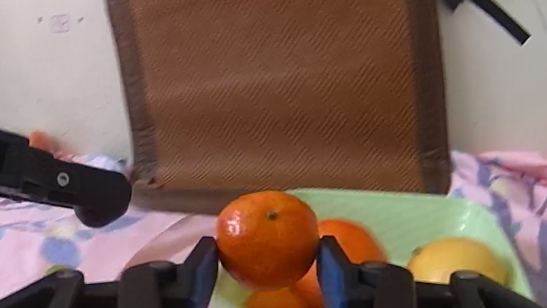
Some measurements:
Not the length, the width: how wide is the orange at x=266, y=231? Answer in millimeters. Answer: 32 millimeters
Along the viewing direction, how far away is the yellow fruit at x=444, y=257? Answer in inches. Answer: 8.4 inches
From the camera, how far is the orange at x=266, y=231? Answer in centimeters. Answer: 12.6 centimeters
